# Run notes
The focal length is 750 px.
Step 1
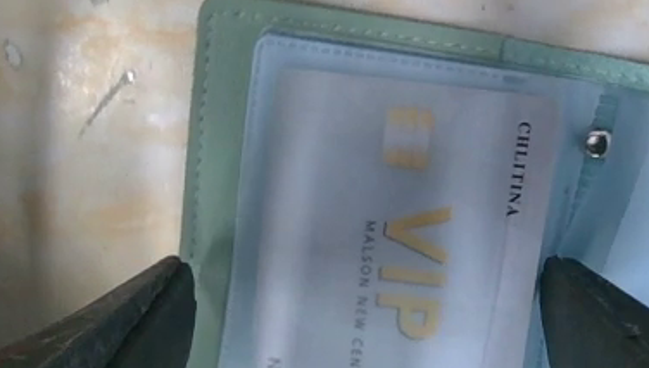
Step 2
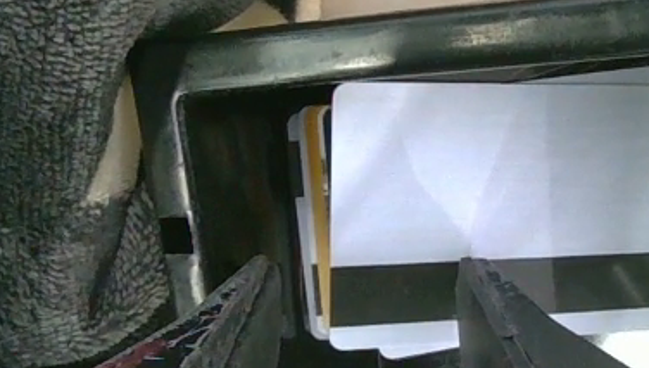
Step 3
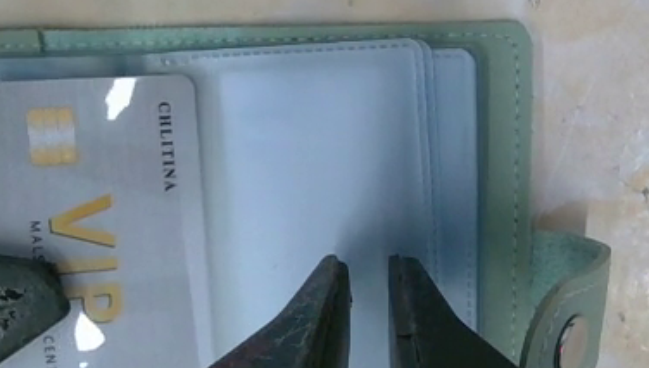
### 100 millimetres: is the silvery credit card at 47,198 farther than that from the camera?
yes

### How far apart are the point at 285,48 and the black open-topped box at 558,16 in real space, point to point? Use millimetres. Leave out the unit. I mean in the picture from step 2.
45

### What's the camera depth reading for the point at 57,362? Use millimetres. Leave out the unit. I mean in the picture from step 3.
171

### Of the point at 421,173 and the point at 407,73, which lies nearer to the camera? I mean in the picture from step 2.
point at 407,73

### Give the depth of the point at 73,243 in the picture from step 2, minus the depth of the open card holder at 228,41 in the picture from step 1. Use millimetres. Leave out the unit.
-27

